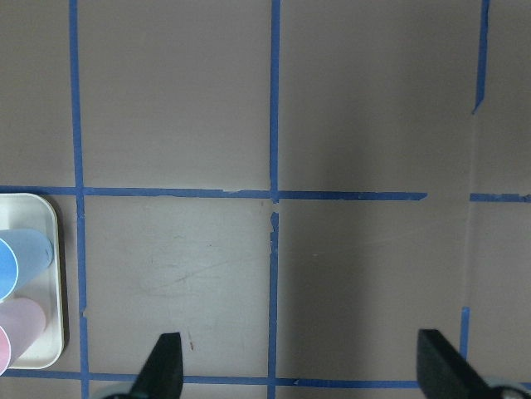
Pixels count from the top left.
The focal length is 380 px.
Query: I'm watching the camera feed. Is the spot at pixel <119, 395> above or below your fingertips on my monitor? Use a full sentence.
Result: In the picture, the spot at pixel <119, 395> is below the fingertips.
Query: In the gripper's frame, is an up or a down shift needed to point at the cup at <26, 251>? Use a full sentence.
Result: In the gripper frame, pointing straight at the cup at <26, 251> requires the gripper to move down.
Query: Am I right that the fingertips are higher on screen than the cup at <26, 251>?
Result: No.
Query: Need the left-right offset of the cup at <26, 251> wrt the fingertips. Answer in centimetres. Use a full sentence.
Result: The left-right offset of the cup at <26, 251> with respect to the end effector is 28.2 centimetres left.
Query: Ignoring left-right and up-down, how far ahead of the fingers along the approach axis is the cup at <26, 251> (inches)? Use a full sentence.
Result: To be level with the cup at <26, 251>, the gripper must still advance 10.5 inches.
